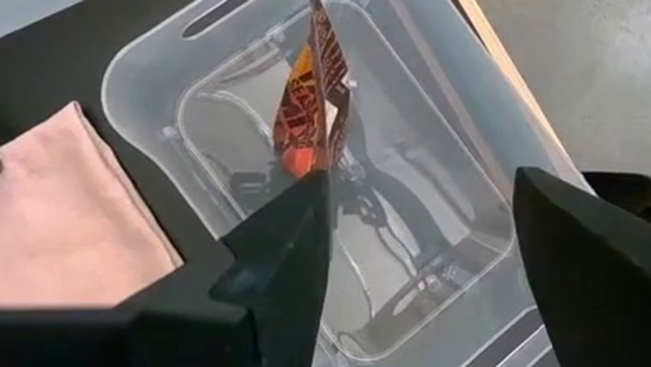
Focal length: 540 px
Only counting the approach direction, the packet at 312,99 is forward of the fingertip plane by 11.4 cm.
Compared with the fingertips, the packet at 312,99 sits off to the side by 3.2 cm to the left.
